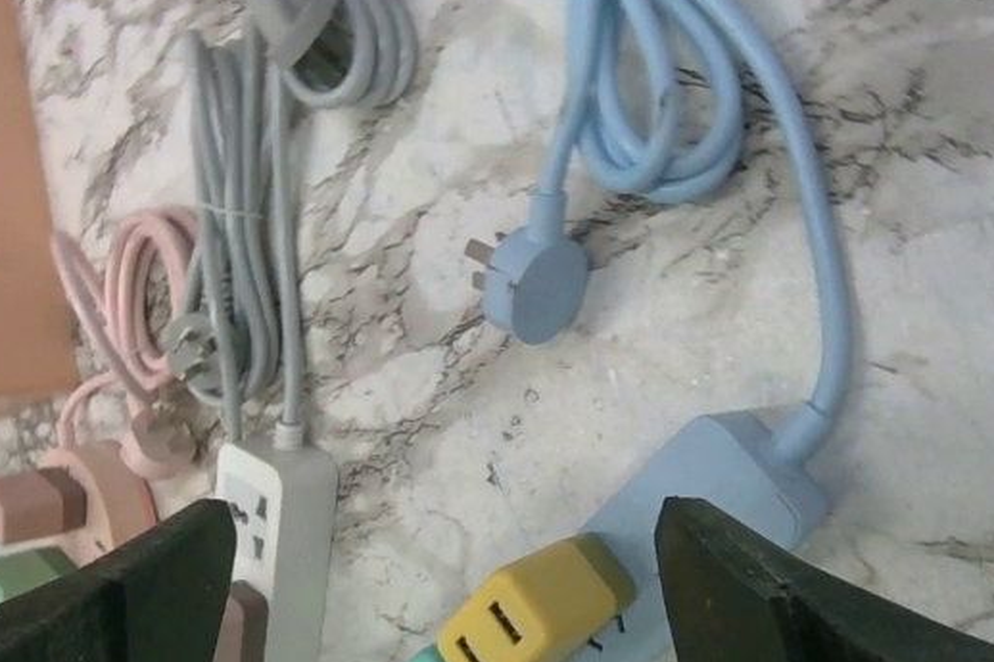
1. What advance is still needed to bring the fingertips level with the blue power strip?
0.052 m
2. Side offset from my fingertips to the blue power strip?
0.070 m right
